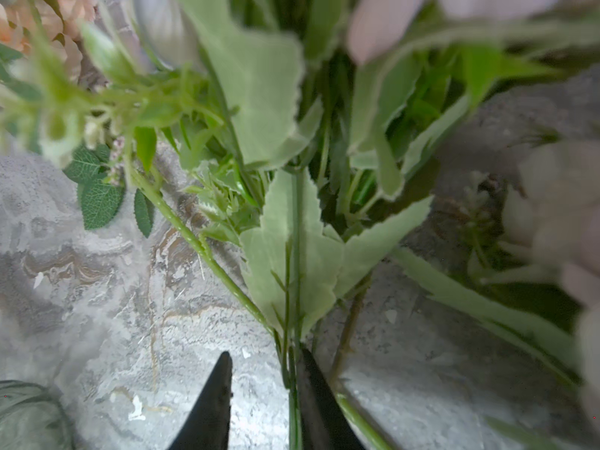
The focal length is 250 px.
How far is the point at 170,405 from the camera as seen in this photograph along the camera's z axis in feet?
0.450

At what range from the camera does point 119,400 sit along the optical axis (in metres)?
0.142

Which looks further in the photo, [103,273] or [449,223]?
[103,273]

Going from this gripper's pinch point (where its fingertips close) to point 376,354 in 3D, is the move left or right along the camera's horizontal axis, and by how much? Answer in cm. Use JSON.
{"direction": "right", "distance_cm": 5.0}

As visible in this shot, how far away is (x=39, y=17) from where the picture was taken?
0.141m

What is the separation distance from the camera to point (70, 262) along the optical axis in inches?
6.21

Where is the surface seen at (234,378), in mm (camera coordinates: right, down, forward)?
(-36, 78, 134)

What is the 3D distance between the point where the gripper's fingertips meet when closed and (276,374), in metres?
0.044

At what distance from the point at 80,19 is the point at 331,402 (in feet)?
0.927

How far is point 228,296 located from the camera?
0.139 m

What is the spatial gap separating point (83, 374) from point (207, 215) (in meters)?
0.134

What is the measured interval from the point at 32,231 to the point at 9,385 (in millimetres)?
101

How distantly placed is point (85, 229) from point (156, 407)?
120 millimetres

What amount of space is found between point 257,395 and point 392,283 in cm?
8.7

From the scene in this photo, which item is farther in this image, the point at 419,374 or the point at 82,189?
the point at 82,189

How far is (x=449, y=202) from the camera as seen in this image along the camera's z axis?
12.9 cm

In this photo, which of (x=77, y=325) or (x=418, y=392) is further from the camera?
(x=77, y=325)

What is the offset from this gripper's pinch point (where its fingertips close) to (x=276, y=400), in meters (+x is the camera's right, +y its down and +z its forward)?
(0.003, 0.035, 0.036)

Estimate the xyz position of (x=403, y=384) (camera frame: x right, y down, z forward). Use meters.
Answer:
(0.045, 0.068, 0.124)

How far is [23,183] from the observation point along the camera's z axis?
173 mm

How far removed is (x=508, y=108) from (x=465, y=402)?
0.405 ft

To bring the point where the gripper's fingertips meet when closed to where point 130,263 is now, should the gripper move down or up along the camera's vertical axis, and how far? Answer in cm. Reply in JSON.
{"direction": "up", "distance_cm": 2.5}

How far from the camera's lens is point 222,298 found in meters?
0.139

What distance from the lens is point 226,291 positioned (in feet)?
0.457

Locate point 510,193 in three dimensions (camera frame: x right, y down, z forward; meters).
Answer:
(0.064, -0.009, 0.089)
